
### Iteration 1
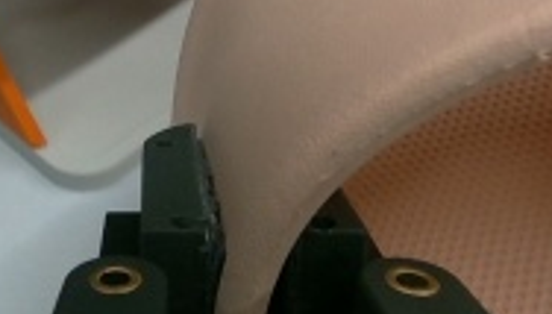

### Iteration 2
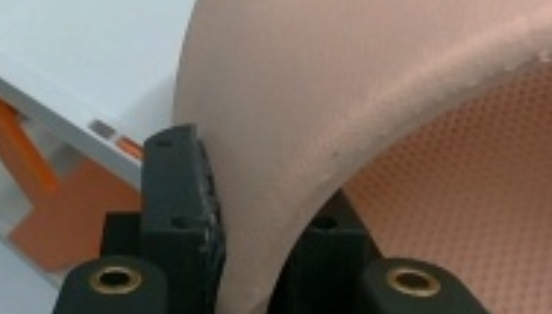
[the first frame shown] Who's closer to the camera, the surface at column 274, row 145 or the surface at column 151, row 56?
surface at column 274, row 145
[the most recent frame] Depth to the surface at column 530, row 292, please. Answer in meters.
0.168
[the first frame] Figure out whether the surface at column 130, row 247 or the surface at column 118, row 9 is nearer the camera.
surface at column 130, row 247
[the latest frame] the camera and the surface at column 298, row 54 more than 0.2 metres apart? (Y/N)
N
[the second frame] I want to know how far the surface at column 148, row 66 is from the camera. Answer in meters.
0.219
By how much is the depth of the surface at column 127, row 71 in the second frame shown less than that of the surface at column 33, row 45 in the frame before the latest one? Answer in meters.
0.099
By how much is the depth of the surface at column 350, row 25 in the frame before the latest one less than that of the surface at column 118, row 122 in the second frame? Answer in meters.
0.121
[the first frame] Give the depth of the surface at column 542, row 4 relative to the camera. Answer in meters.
0.068
